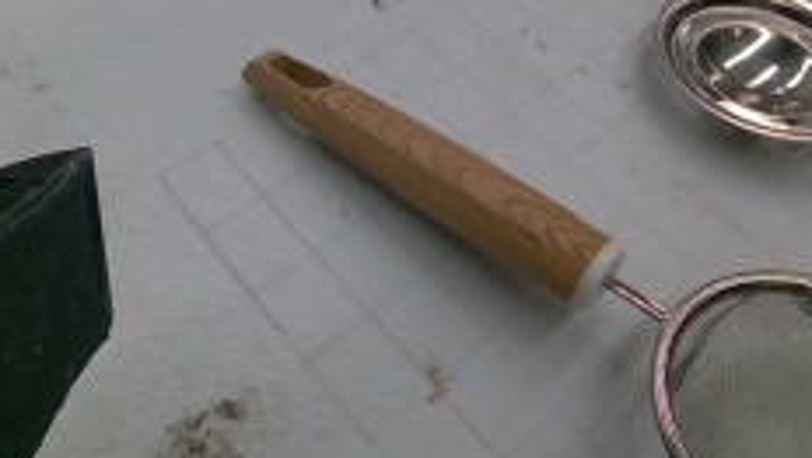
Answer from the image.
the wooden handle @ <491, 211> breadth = 19 millimeters
